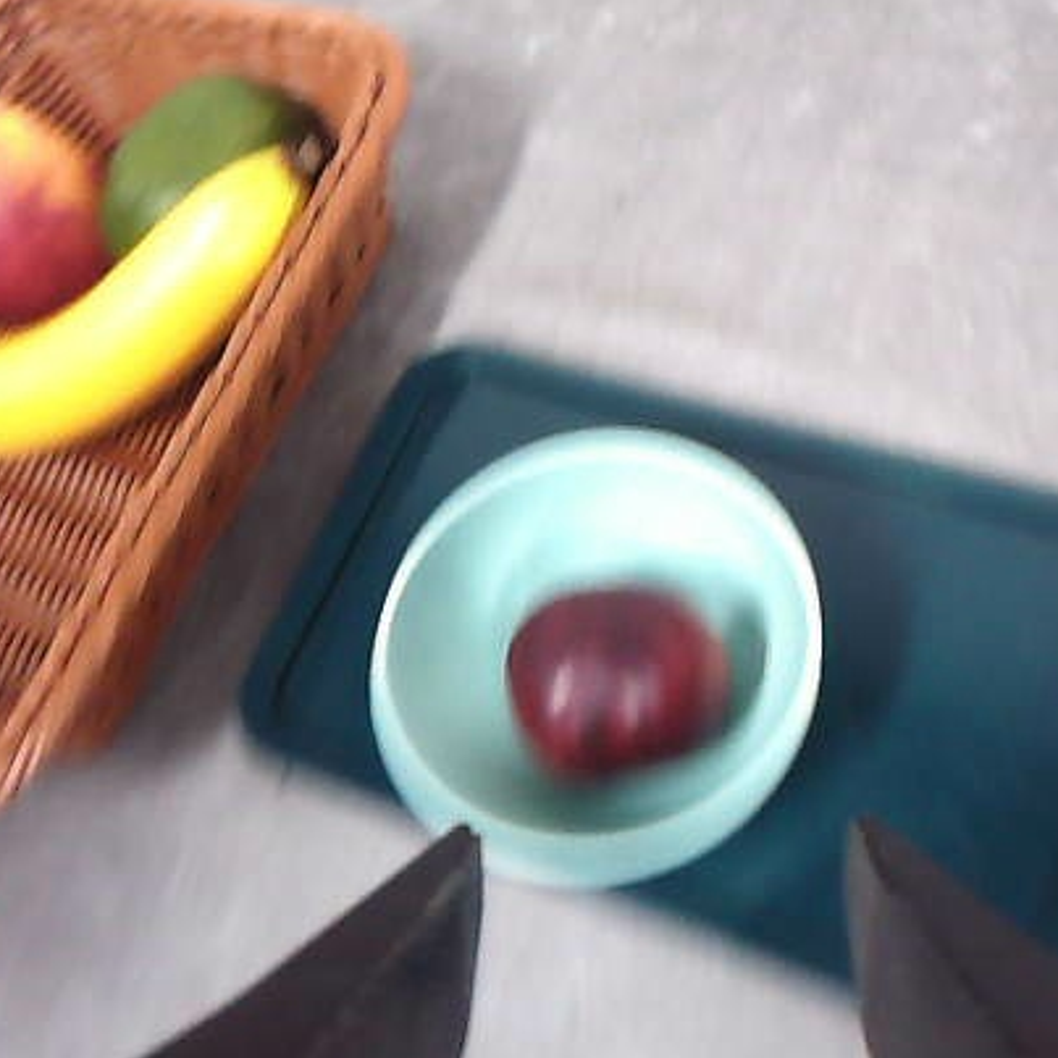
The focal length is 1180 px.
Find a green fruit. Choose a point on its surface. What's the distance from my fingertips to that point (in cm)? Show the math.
Where the fingertips would meet: at (668, 861), depth ≈ 12.3 cm
Green fruit: at (195, 143), depth ≈ 39.7 cm
Forward = object depth − fingertip depth = 39.7 − 12.3 = 27.4 cm
Right of the fingertips ≈ -15.5 cm
Down from the fingertips ≈ -17.4 cm
Straight-line distance = √(forward² + right² + down²) = √(27.4² + (-15.5)² + (-17.4)²) = 36.0 cm
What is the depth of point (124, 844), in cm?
37.9
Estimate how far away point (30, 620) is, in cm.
40.6
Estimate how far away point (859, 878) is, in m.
0.11
